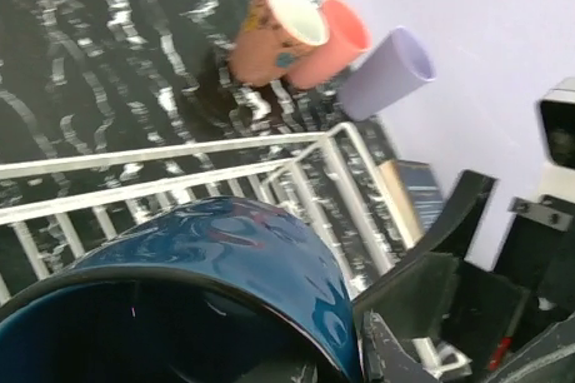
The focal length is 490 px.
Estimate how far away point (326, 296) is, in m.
0.116
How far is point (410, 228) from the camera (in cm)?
71.1
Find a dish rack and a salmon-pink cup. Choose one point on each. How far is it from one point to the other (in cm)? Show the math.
Dish rack: at (279, 183), depth: about 56.6 cm
Salmon-pink cup: at (350, 40), depth: about 64.1 cm
Offset in the image plane: about 21.6 cm
Depth offset = 64.1 - 56.6 = 7.5 cm
Straight-line distance = sqrt(offset in the image plane^2 + depth offset^2) = sqrt(21.6^2 + 7.5^2) = 22.9 cm
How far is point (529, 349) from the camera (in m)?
0.192
